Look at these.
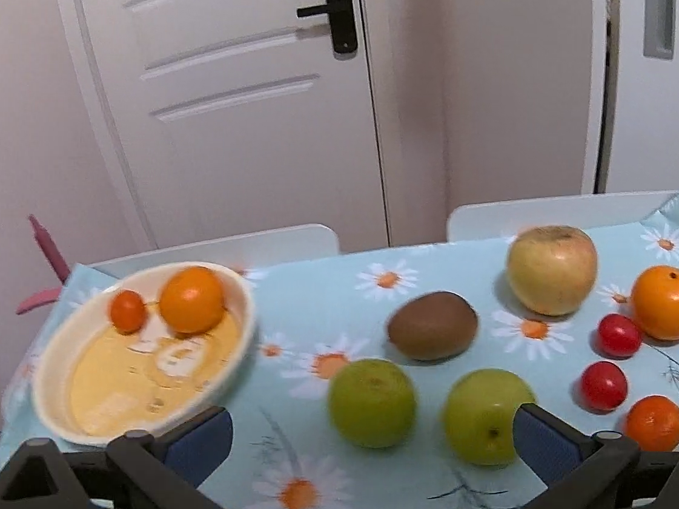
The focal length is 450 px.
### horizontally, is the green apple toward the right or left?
Right

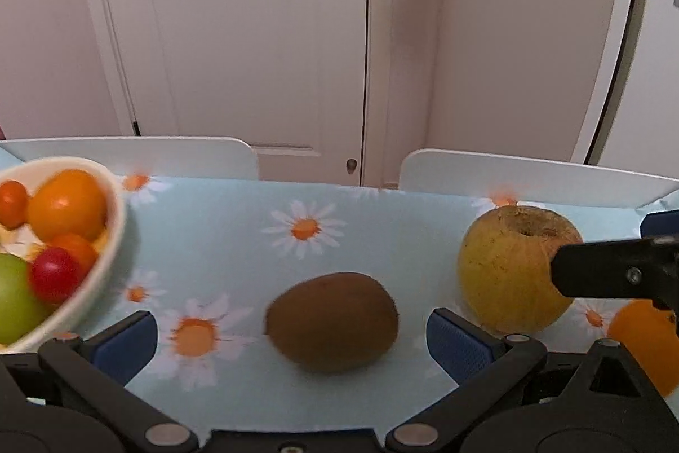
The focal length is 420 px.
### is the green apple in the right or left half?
Left

